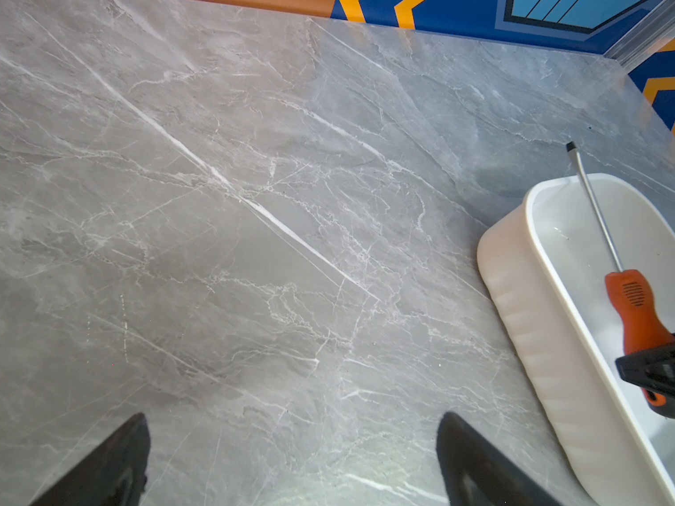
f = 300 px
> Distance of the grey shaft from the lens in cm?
26.3
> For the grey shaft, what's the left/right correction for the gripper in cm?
27.6 to the right
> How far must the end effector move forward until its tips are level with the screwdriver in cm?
13.5
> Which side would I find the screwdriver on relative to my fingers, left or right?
right
